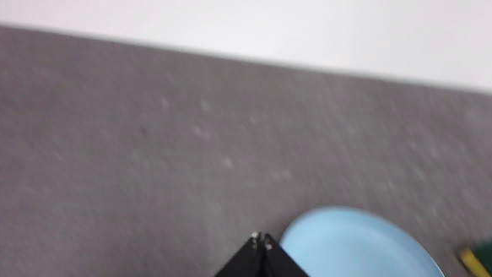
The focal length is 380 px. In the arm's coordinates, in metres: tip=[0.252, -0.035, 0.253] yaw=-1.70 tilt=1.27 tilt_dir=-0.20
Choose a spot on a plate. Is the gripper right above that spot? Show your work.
Plate: pixel (365, 266)
Spot straight below the gripper: below the picture
Error right in the picture ≈ 0.182 m
Error up in the picture ≈ 0.199 m
Picture right, in the arm's axes = (cos(yaw), sin(yaw)) = (cos(-1.70), sin(-1.70)) = (-0.129, -0.992)
Picture up, in the arm's axes = (-sin(yaw), cos(yaw)) = (0.992, -0.129)
Move = error right × picture right + error up × picture up = 0.182 × (-0.129, -0.992) + 0.199 × (0.992, -0.129) = (0.174, -0.206) m
Target = tip + move = (0.252, -0.035) + (0.174, -0.206) = (0.426, -0.241) m
Distance to move = √(0.174² + (-0.206)²) = 0.270 m
Lined up (within 0.02 m)? 0.270 ≥ 0.02, so no
